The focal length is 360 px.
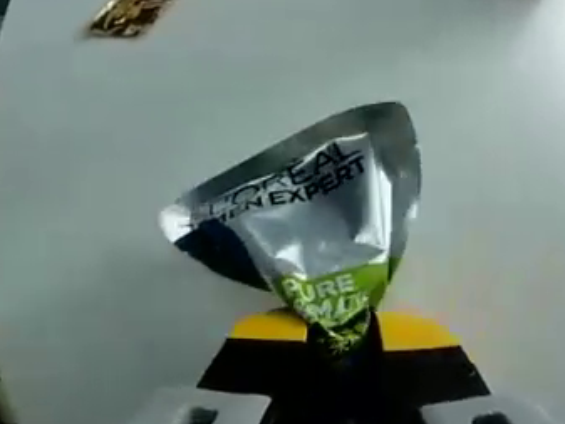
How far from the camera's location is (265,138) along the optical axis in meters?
0.17

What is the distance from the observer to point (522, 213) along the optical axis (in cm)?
14.6

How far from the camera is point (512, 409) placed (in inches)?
2.09

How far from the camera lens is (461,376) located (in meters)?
0.07

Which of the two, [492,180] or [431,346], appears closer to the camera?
[431,346]

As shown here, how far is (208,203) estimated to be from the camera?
118mm

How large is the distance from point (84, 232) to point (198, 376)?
3.44 inches

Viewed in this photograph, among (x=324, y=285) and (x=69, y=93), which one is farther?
(x=69, y=93)

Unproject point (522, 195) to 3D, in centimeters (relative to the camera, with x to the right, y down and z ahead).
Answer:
(11.9, -0.4, 14.9)

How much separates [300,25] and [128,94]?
0.386 feet

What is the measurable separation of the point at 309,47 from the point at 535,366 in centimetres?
21.1

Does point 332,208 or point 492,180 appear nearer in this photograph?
point 332,208

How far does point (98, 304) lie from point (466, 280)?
0.16 metres

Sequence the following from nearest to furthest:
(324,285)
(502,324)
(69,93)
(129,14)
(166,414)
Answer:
(166,414) → (324,285) → (502,324) → (69,93) → (129,14)

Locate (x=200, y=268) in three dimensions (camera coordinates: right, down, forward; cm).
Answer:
(-3.6, 2.5, 15.0)

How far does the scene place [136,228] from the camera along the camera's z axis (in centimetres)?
15.8

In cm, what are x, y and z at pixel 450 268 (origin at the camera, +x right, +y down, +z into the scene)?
(7.1, 2.7, 14.1)

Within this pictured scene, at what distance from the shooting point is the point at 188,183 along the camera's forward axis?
0.17 metres

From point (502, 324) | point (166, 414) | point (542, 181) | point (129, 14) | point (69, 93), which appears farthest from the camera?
point (129, 14)

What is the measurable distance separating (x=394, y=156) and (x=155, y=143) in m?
0.12

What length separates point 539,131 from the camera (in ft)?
0.54

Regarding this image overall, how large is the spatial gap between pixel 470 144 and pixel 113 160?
189 mm

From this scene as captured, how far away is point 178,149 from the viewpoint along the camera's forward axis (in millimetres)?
173
